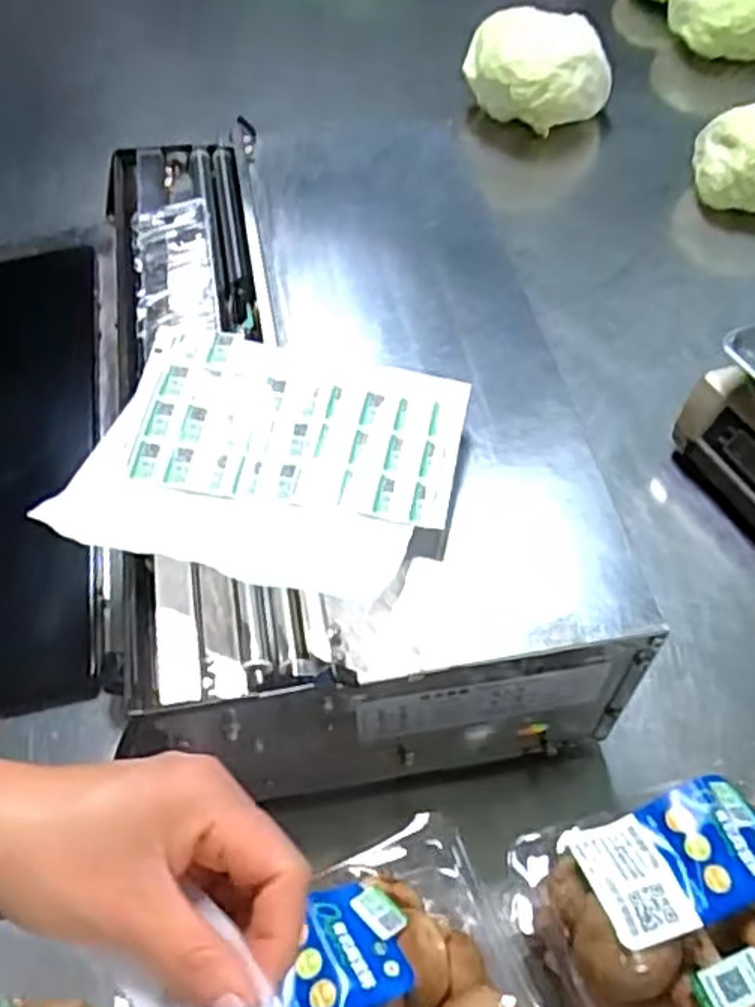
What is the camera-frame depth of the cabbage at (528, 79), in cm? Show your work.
Edges: (461, 71), (612, 71)
Physical span across the view ≈ 17.1 cm
Span in the image = 612 − 461 = 151 px
Focal length ≈ 860 px
Distance from the camera = focal length × physical span ÷ span in the image = 860 × 17.1 ÷ 151 = 97.4 cm
